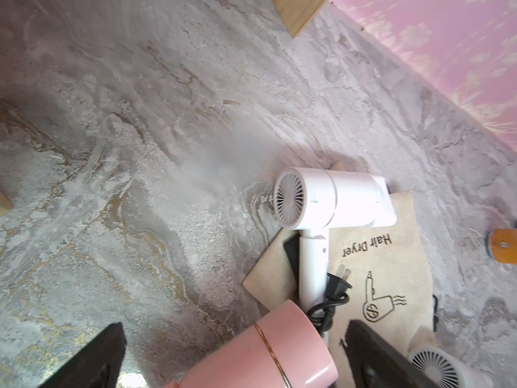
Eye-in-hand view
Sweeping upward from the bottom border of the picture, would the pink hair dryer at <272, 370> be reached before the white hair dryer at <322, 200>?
yes
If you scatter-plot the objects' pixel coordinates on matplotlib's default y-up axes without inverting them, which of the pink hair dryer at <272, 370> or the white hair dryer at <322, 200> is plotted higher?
the pink hair dryer
